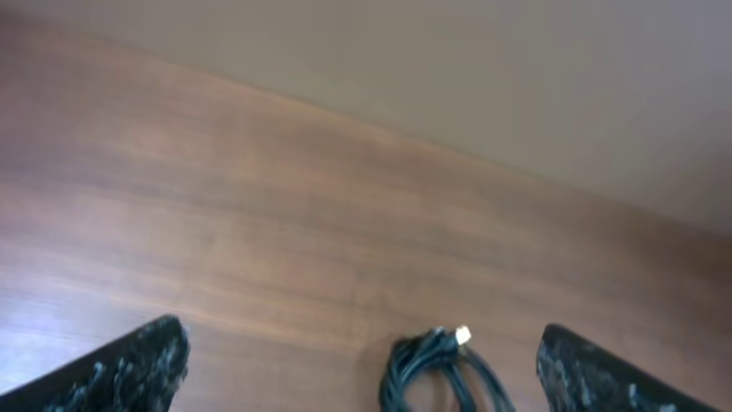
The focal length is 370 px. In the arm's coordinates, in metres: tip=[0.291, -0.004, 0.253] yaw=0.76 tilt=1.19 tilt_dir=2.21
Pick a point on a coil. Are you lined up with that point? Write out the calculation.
Coil: at (440, 372)
Where the gripper would land if lowered vertically: below the image
Error right in the image ~ 0.166 m
Error up in the image ~ 0.086 m
Image right, in the arm's axes = (cos(yaw), sin(yaw)) = (cos(0.76), sin(0.76)) = (0.725, 0.689)
Image up, in the arm's axes = (-sin(yaw), cos(yaw)) = (-0.689, 0.725)
Move = error right * image right + error up * image up = 0.166 * (0.725, 0.689) + 0.086 * (-0.689, 0.725) = (0.061, 0.177) m
Goal = tip + move = (0.291, -0.004) + (0.061, 0.177) = (0.352, 0.173) m
Length of the move = sqrt(0.061**2 + 0.177**2) = 0.187 m
Lined up (within 0.02 m)? 0.187 >= 0.02, so no
